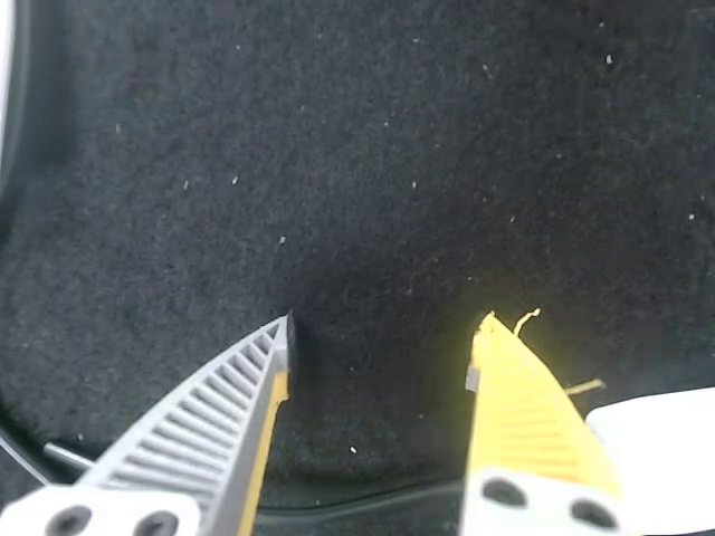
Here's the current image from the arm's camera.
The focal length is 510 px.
Question: checking depth order, the point at (78, 150) or the point at (244, 455) nearer the camera?
Options: the point at (78, 150) | the point at (244, 455)
Answer: the point at (244, 455)

Question: Which one is more in the foreground, the point at (539, 410) or the point at (601, 314)?
Options: the point at (539, 410) | the point at (601, 314)
Answer: the point at (539, 410)

Question: Which sits further from the lens, the point at (178, 342) or the point at (486, 402)?
Options: the point at (486, 402) | the point at (178, 342)
Answer: the point at (178, 342)

Question: distance from camera to the point at (628, 402)?
Options: 0.135 m | 0.218 m | 0.084 m | 0.052 m
Answer: 0.135 m

